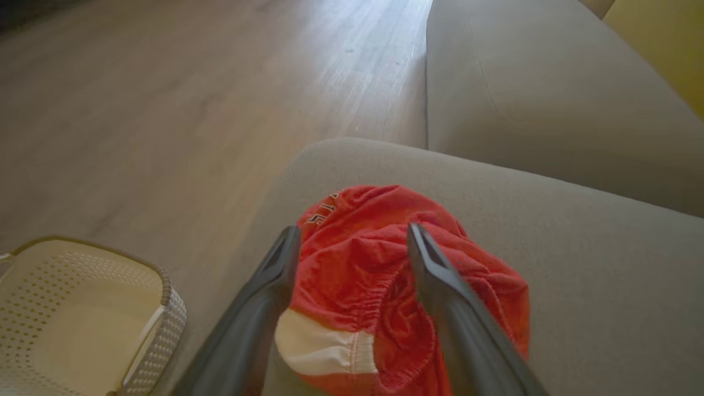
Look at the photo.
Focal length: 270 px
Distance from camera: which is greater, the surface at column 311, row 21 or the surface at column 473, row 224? The surface at column 311, row 21.
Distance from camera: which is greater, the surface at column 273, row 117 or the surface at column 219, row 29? The surface at column 219, row 29.
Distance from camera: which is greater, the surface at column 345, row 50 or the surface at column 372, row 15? The surface at column 372, row 15.
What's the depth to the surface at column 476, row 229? 0.27m.
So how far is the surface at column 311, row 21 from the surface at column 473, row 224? 1.51m.
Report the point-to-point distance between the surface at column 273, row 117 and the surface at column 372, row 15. 1.04m.
